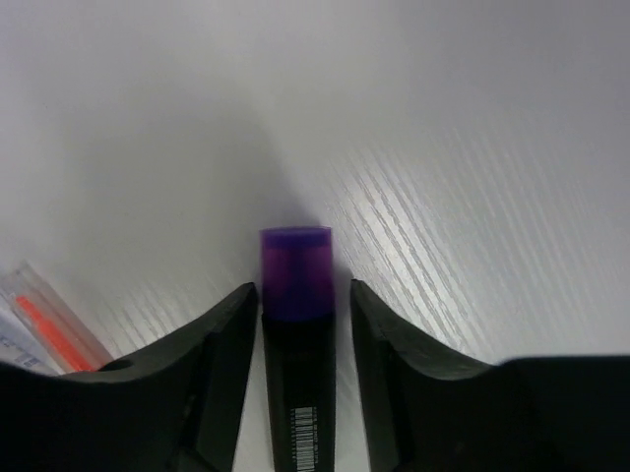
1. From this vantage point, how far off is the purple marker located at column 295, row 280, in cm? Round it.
13
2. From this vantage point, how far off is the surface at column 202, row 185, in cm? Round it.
14
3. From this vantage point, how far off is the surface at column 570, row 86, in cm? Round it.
15
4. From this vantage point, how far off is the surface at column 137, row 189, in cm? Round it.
14
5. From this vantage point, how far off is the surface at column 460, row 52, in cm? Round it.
14
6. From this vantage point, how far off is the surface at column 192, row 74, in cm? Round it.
14
